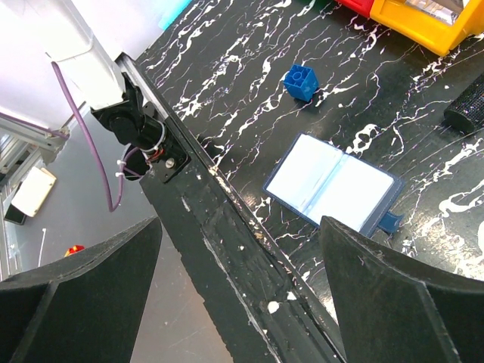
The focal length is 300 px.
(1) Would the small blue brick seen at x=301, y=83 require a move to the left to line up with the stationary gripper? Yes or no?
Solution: yes
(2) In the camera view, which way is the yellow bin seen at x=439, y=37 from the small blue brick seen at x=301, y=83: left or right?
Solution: right
